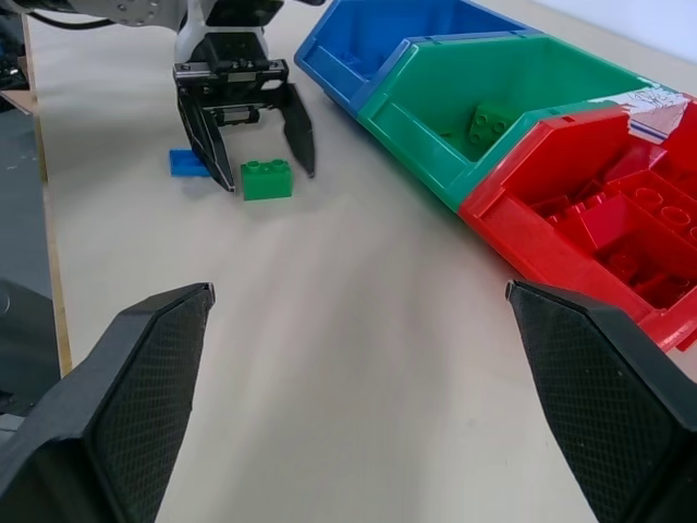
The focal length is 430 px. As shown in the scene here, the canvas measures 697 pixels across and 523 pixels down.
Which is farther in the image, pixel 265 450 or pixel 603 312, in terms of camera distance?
pixel 265 450

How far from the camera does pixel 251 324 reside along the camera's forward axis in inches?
8.61

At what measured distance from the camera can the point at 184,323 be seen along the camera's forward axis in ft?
0.277

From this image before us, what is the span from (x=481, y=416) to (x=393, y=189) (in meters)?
0.171

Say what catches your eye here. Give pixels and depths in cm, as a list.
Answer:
- red bin [610, 218]: 21.7 cm

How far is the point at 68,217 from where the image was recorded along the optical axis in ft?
0.853

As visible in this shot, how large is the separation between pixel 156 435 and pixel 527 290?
0.079 metres

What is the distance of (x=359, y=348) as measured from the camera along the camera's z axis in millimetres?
212

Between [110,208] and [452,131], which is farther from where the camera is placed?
[452,131]

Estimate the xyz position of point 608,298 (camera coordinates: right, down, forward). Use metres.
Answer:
(0.124, 0.017, 0.199)

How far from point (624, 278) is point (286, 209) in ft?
0.649

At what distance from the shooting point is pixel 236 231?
0.268m

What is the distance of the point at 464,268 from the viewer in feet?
0.834

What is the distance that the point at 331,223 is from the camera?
279 millimetres

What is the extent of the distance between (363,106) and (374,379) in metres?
0.205

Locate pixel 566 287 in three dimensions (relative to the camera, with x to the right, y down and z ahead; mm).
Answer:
(111, 13, 212)

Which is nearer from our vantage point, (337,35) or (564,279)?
(564,279)

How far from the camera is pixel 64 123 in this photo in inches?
13.19
